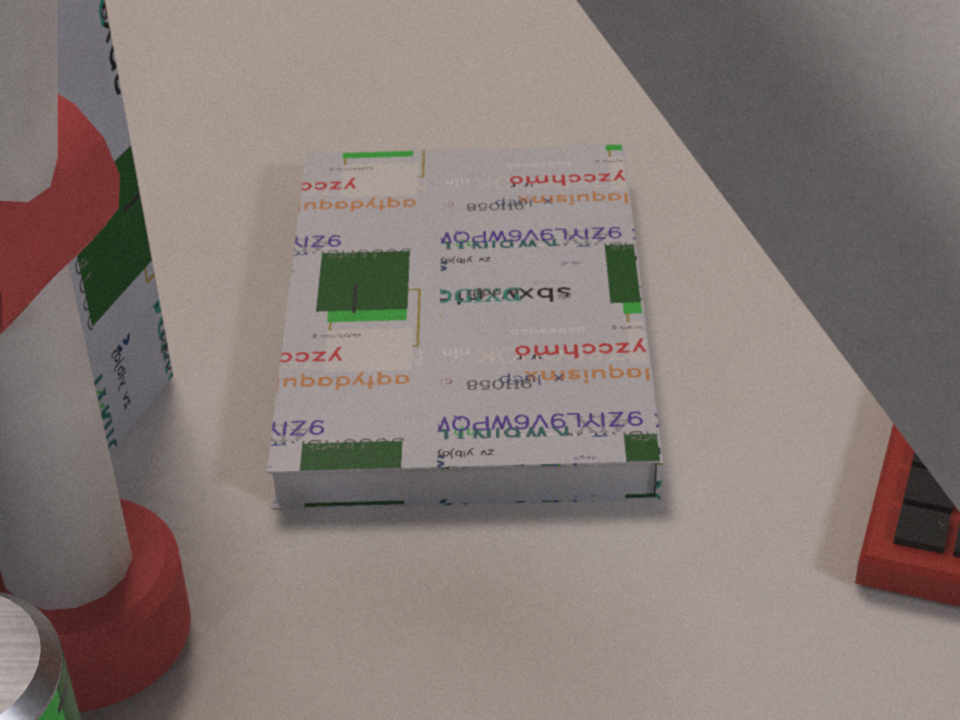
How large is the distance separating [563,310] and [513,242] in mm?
48

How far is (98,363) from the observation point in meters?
0.633

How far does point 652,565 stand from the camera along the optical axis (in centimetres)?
60.4

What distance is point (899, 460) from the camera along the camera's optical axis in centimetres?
61.9

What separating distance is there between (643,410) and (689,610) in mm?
81

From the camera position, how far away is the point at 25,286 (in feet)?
1.521

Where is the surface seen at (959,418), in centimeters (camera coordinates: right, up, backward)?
(4.8, -0.6, -18.3)

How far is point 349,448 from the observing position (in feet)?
2.055

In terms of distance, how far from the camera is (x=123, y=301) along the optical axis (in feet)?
2.098

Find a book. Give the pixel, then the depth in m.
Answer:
(465, 333), 0.673 m

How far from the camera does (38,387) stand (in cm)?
49.7

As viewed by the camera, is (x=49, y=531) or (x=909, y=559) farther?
(x=909, y=559)

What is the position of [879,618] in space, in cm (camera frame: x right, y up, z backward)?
(12.8, -8.3, -58.3)

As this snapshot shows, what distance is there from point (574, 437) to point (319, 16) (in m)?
0.354

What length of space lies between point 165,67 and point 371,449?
0.315m

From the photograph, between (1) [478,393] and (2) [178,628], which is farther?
(1) [478,393]

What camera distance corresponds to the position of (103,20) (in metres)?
0.588

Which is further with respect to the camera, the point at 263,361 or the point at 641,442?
the point at 263,361
